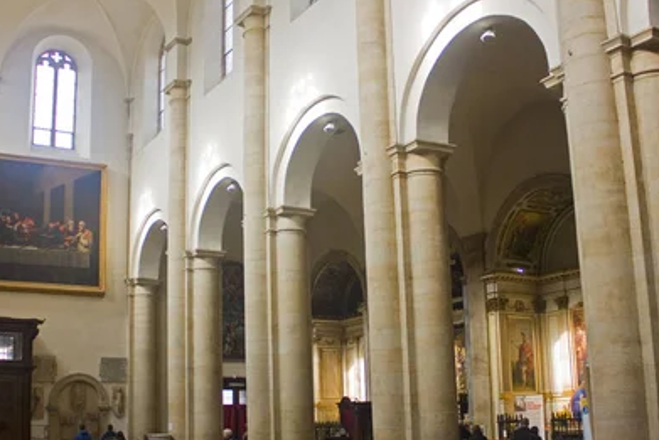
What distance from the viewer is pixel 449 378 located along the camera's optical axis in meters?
13.5

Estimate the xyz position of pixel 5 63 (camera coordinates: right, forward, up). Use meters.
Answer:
(-9.50, 26.08, 4.61)

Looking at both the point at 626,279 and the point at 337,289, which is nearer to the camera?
the point at 626,279

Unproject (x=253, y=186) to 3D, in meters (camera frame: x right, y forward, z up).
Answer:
(-1.56, 18.53, 0.69)

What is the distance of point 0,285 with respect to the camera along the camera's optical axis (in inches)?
960

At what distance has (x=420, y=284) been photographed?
45.4 ft

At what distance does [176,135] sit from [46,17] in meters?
6.78

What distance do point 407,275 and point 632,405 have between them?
495cm

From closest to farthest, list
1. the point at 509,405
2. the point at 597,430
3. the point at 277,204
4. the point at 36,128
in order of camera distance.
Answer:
1. the point at 597,430
2. the point at 277,204
3. the point at 509,405
4. the point at 36,128

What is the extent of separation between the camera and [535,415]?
820 inches

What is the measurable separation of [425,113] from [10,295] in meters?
15.2

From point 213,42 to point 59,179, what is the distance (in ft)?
22.7

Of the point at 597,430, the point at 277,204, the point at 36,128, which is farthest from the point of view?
the point at 36,128

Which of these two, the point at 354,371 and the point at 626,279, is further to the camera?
the point at 354,371

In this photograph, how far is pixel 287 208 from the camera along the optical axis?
1785 cm

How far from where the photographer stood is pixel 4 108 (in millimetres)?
25833

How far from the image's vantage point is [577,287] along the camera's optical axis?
877 inches

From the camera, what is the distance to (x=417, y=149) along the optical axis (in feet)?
46.3

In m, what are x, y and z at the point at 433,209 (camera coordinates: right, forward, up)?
(1.62, 14.10, 0.15)

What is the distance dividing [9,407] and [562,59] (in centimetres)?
1747

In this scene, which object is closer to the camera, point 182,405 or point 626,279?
point 626,279

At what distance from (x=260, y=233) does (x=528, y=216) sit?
758 cm

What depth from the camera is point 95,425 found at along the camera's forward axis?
2512 cm
